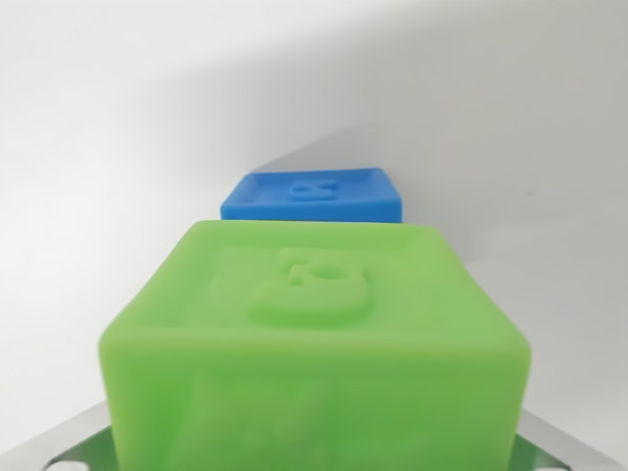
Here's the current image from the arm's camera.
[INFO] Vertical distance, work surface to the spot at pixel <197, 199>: 0.000 meters
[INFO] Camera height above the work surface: 0.190 meters
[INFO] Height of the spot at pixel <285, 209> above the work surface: 0.051 meters
